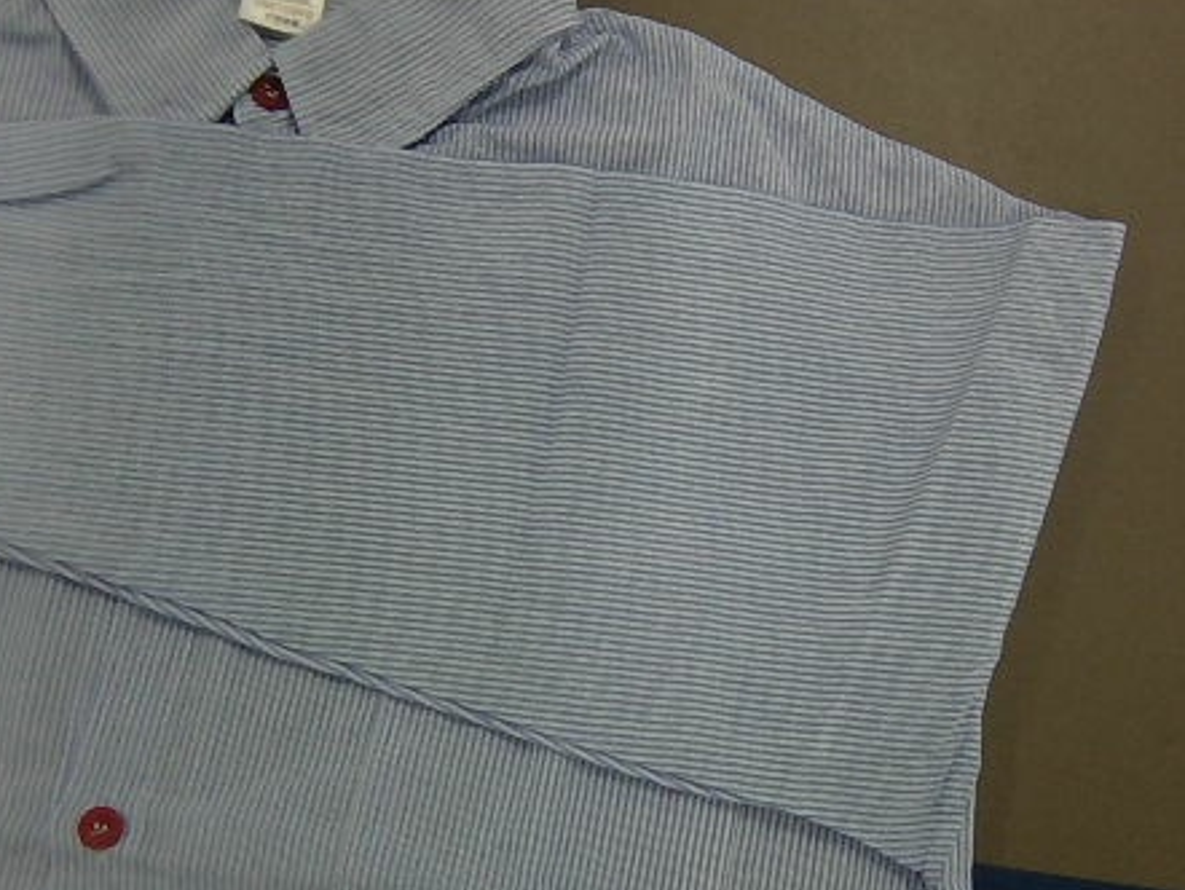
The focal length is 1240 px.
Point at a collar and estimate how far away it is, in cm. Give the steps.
Position in the image: (465, 1)
Endpoints: (68, 37), (550, 37)
Size in pixels = 550 - 68 = 482 px
True size: about 15.5 cm
Depth = focal length * true size / size in pixels = 1240 * 15.5 / 482 = 39.9 cm
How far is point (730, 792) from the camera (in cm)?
38.0
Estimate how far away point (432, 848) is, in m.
0.375
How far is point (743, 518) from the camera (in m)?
0.395
